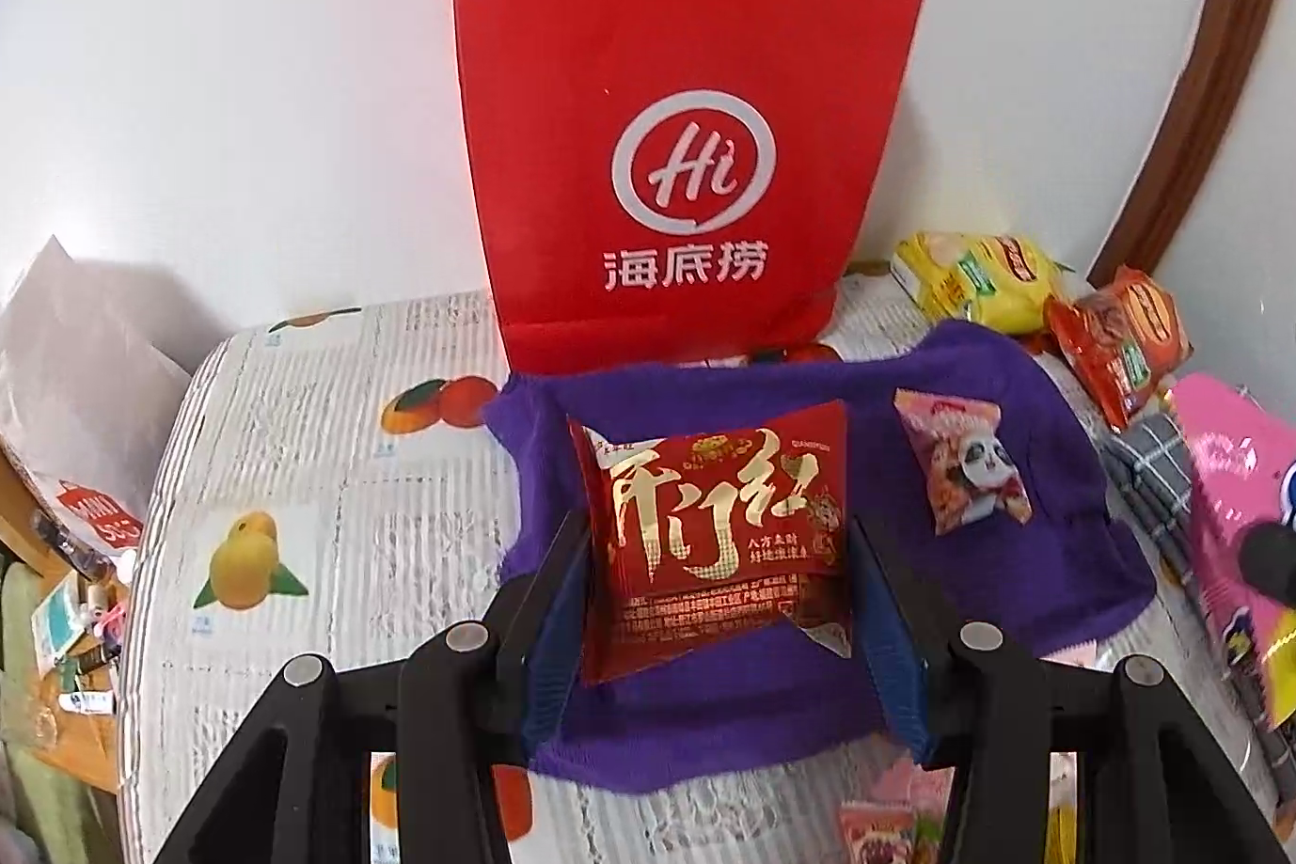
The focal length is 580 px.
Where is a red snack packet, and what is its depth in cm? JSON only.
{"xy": [713, 533], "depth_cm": 10.3}
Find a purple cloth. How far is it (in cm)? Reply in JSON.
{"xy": [1058, 580], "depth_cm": 29.2}
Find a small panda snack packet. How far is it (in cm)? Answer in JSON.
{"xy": [974, 479], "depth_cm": 29.2}
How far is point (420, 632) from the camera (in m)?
0.241
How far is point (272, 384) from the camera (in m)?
0.334
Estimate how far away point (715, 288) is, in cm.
34.8
